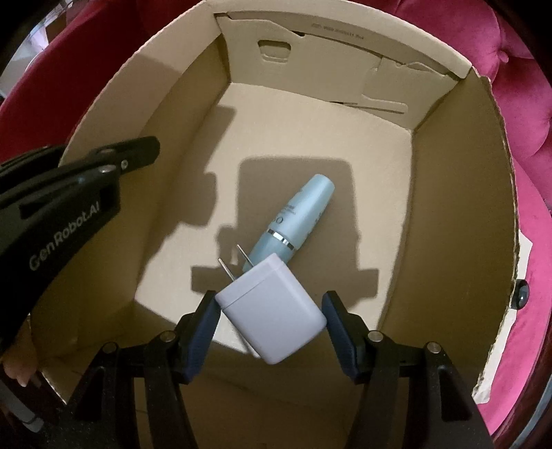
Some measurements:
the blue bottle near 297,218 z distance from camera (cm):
14
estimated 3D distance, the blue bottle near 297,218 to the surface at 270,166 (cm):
6
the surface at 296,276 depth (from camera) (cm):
16
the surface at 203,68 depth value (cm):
13
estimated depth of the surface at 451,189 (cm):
10
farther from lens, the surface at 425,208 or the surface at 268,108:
surface at 268,108
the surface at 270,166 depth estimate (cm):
17
